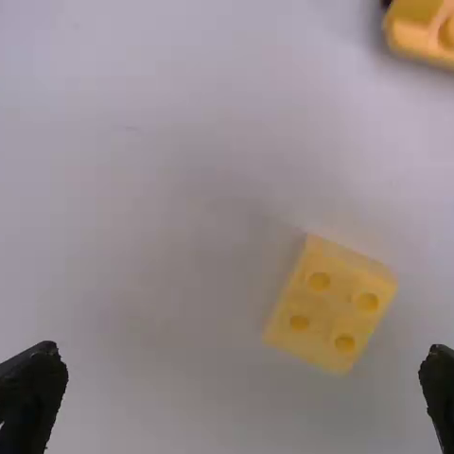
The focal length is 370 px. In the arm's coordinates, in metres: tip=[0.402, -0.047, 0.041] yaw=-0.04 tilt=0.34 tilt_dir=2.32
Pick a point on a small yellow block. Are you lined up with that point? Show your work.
Small yellow block: at (338, 293)
Spot straight below the gripper: (280, 275)
Gap right in the picture ≈ 0.024 m
Gap up in the picture ≈ 0.001 m
Picture right, in the arm's axes = (cos(yaw), sin(yaw)) = (cos(-0.04), sin(-0.04)) = (0.999, -0.040)
Picture up, in the arm's axes = (-sin(yaw), cos(yaw)) = (0.040, 0.999)
Move = gap right × picture right + gap up × picture up = 0.024 × (0.999, -0.040) + 0.001 × (0.040, 0.999) = (0.024, 0.000) m
Target = tip + move = (0.402, -0.047) + (0.024, 0.000) = (0.426, -0.047) m
Distance to move = √(0.024² + 0.000²) = 0.024 m
Lined up (within 0.02 m)? 0.024 ≥ 0.02, so no
